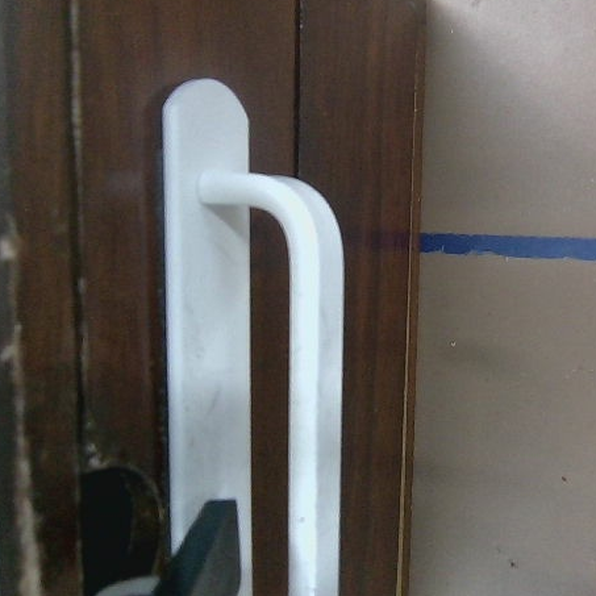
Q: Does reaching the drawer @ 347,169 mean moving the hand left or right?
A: I'd say left.
